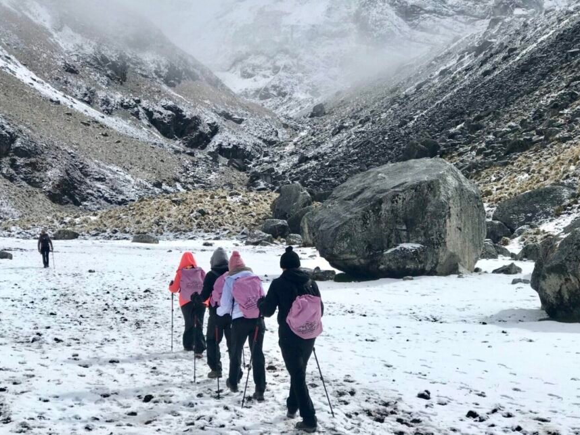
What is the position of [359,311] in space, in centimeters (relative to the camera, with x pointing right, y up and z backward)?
(195, -265, -1393)

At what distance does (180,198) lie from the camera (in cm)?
5135

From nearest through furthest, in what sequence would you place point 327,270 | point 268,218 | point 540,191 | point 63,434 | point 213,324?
point 63,434 < point 213,324 < point 327,270 < point 540,191 < point 268,218

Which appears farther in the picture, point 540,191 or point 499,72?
point 499,72

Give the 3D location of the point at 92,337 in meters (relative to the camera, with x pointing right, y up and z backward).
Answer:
(-4.17, -2.54, -10.43)

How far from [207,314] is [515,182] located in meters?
30.0

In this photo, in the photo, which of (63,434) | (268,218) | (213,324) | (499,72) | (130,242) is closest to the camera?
(63,434)

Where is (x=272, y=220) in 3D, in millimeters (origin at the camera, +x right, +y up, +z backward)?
(-1382, -214, -38813)

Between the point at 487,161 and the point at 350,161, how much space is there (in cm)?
2247

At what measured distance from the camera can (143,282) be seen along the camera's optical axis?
1874cm

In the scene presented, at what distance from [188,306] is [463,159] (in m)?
43.7

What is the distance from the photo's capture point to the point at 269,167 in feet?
259

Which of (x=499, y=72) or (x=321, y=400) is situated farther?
(x=499, y=72)

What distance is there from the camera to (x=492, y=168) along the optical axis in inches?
1705

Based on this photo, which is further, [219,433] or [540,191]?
[540,191]

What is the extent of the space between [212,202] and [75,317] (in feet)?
122

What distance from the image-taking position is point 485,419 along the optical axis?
251 inches

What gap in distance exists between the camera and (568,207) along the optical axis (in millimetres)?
26037

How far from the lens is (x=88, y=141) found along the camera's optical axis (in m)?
70.0

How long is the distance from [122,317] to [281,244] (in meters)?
21.7

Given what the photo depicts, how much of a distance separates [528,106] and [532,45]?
21.3 metres

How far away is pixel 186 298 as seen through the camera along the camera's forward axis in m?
9.81

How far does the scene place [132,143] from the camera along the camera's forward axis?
76.9 meters
